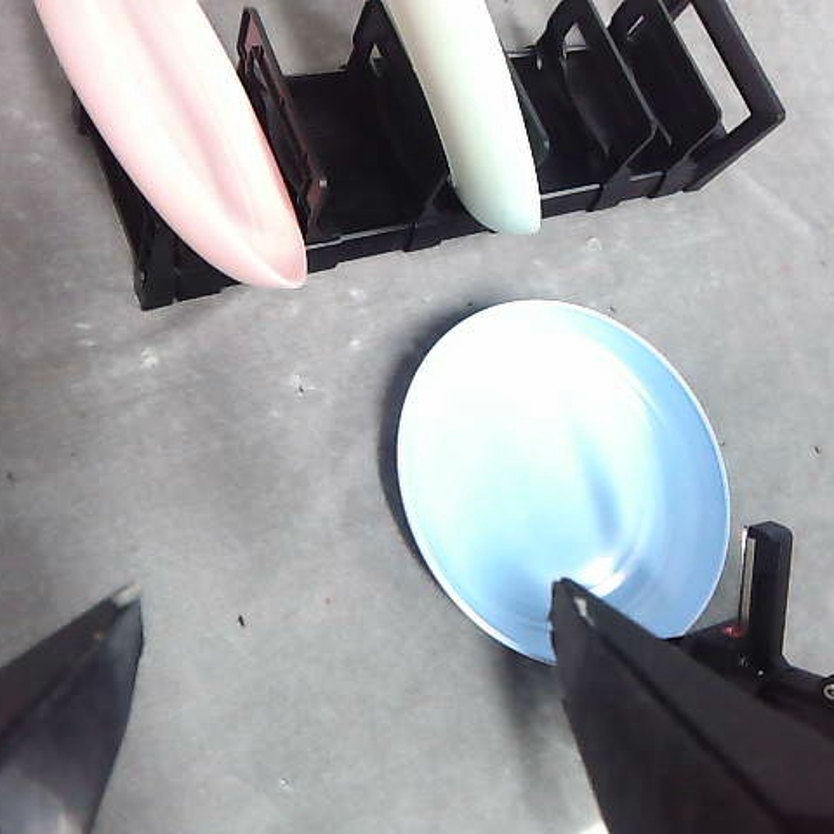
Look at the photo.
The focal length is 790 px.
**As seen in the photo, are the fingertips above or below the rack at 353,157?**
below

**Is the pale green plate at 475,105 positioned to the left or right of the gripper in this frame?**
right

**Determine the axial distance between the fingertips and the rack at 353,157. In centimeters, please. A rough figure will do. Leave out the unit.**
38

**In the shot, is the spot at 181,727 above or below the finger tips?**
below

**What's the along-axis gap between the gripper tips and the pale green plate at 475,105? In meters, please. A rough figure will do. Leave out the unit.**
0.25

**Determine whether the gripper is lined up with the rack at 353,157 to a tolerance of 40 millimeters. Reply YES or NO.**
NO

